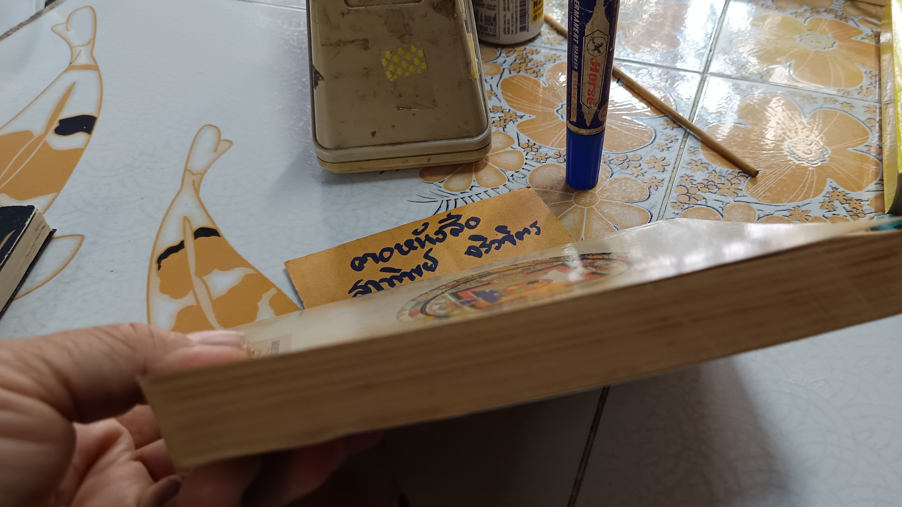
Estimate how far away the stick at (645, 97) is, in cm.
39.4
